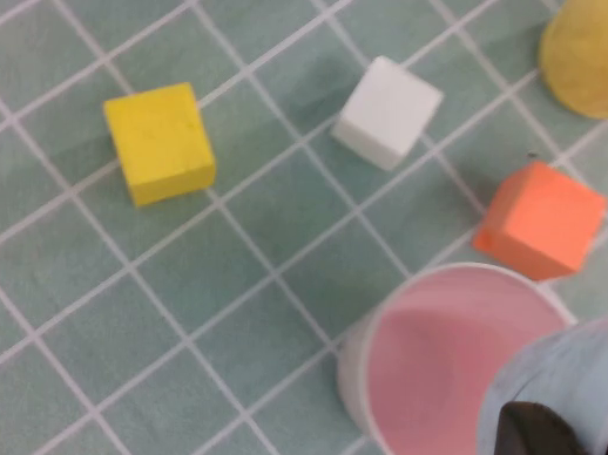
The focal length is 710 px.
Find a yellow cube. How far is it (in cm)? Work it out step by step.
Pixel: (166, 157)
Endpoints: (145, 91), (177, 193)
Span in the image = √((177 - 145)² + (193 - 91)²) = 107 px
Physical span ≈ 4.5 cm
Depth = focal length × physical span / span in the image = 710 × 4.5 / 107 = 29.9 cm
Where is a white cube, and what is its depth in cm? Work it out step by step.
Pixel: (393, 104)
Endpoints: (360, 155), (411, 74)
Span in the image = √((411 - 360)² + (155 - 74)²) = 96 px
Physical span ≈ 4.2 cm
Depth = focal length × physical span / span in the image = 710 × 4.2 / 96 = 31.1 cm
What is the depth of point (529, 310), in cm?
27.5
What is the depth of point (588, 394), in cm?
10.5
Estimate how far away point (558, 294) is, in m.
0.345
